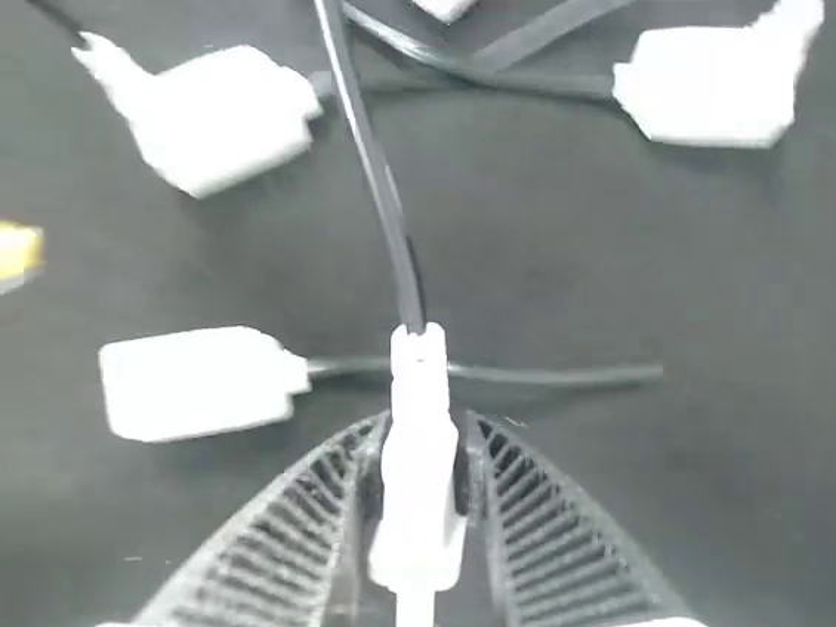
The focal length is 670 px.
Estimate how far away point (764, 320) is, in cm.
24.3
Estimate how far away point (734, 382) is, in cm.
23.9
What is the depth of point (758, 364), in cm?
24.0
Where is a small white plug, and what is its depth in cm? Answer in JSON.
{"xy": [196, 383], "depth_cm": 21.1}
